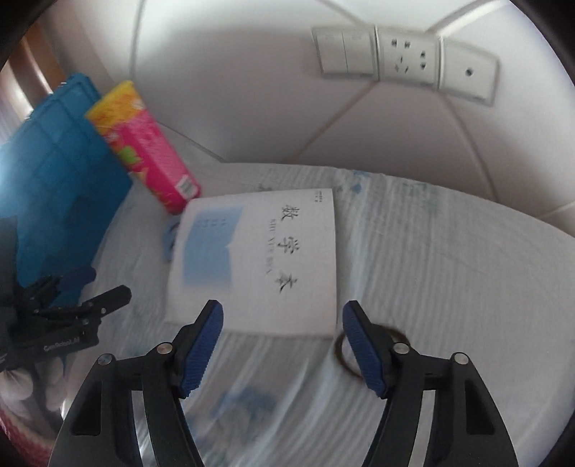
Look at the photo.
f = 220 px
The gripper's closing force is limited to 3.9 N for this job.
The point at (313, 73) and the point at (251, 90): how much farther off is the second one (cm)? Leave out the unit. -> 5.6
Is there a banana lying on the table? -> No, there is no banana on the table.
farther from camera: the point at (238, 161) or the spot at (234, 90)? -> point at (238, 161)
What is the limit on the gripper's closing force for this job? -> 3.9 N
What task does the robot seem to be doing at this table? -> Picking up or sorting items
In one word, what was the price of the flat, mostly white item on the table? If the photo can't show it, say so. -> Unknown
